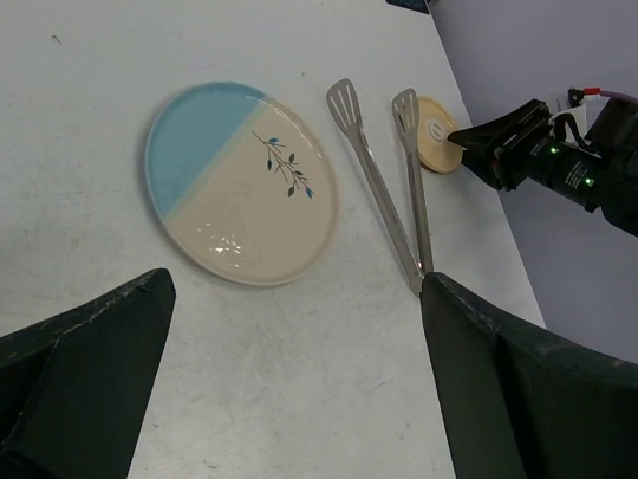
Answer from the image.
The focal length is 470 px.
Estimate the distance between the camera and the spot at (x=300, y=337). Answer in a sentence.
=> Along the camera's viewing axis, the spot at (x=300, y=337) is 17.5 in out.
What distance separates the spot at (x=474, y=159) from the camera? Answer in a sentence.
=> The spot at (x=474, y=159) lies at roughly 25.5 in from the camera.
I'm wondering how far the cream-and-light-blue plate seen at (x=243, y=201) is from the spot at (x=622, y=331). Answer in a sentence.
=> Taking depth into account, the spot at (x=622, y=331) and the cream-and-light-blue plate seen at (x=243, y=201) are 23.0 in apart.
